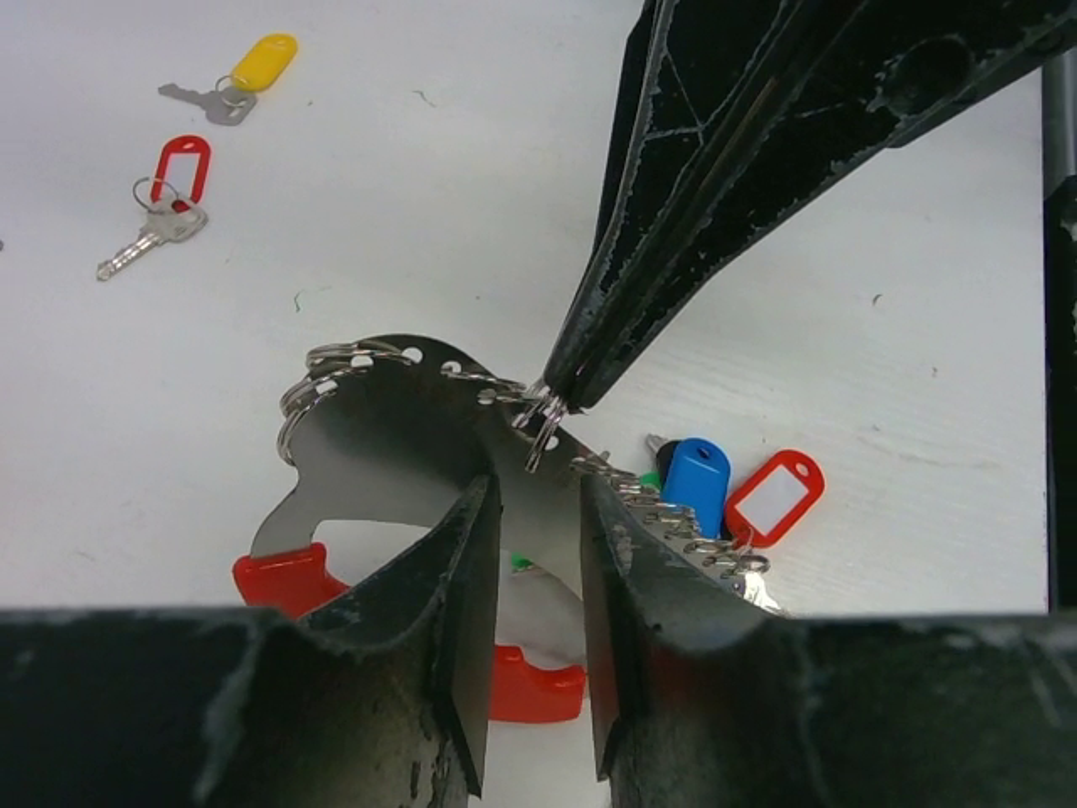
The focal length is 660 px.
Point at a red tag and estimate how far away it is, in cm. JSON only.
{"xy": [786, 487], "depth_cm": 24.1}
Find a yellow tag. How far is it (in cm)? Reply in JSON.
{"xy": [259, 68], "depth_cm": 34.0}
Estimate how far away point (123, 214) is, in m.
0.298
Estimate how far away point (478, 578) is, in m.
0.096
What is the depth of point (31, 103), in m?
0.331
